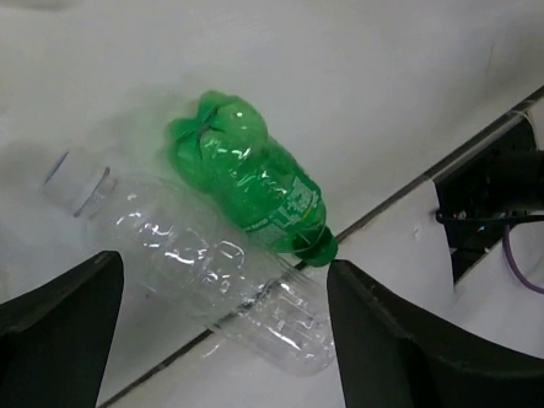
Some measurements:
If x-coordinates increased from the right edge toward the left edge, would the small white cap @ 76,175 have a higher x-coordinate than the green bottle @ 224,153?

yes

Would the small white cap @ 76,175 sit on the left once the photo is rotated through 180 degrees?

no

